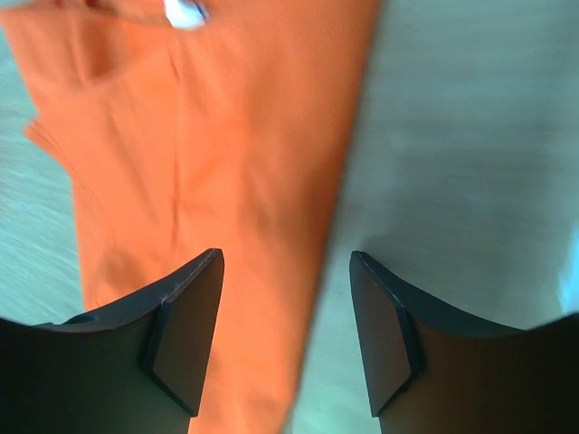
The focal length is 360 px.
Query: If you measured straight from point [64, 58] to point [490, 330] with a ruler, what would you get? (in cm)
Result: 28.3 centimeters
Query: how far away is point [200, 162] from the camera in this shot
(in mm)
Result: 182 millimeters
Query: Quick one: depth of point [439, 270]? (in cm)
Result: 13.6 centimeters
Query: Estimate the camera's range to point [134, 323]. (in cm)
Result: 6.9 centimeters
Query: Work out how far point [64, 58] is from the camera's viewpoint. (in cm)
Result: 23.4 centimeters
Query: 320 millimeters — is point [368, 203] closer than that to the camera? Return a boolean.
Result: true
